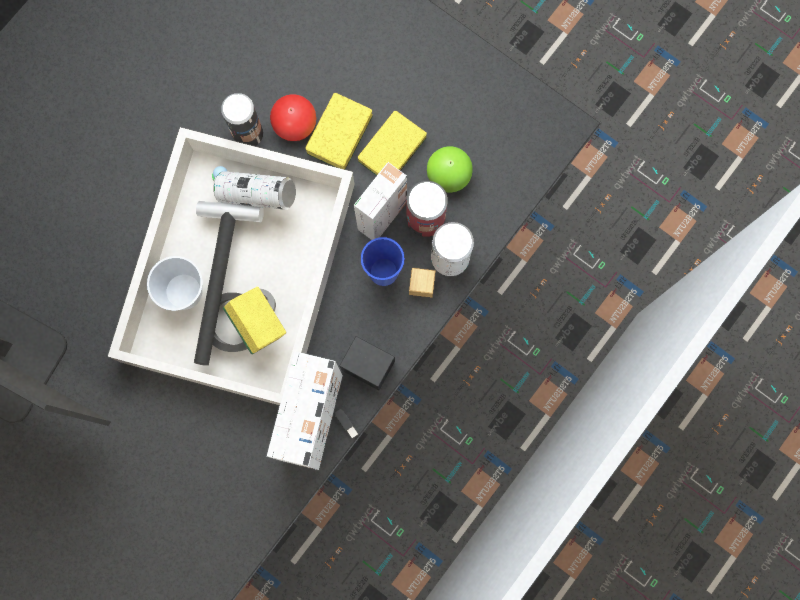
Prompt: camera to the spot at pixel column 343, row 465 distance pls
Response: 9.2 ft

Prompt: Give me the depth of the sponge at column 339, row 131.
Response: 6.3 ft

Prompt: Find the real distance, not the image one, between the spot at pixel column 401, row 203 and the box at column 381, row 202.
Response: 0.4 ft

Prompt: Using depth, how far is the sponge at column 339, row 131 from the spot at pixel column 343, row 465?
Response: 3.7 ft

Prompt: What's the front-to-back distance from the spot at pixel column 257, row 249 to the spot at pixel column 641, row 492, relative to the camera?
Response: 2.8 ft

Prompt: What's the z-distance of the box at column 381, row 202 from the camera?
Response: 5.8 ft

